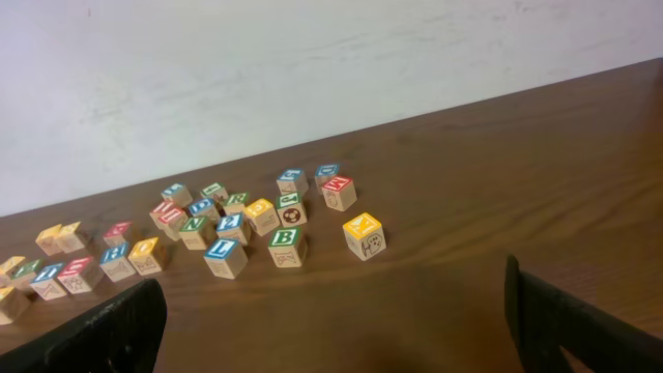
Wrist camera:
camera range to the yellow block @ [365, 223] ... 333mm
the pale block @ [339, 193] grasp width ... 39mm
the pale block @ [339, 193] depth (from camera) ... 401mm
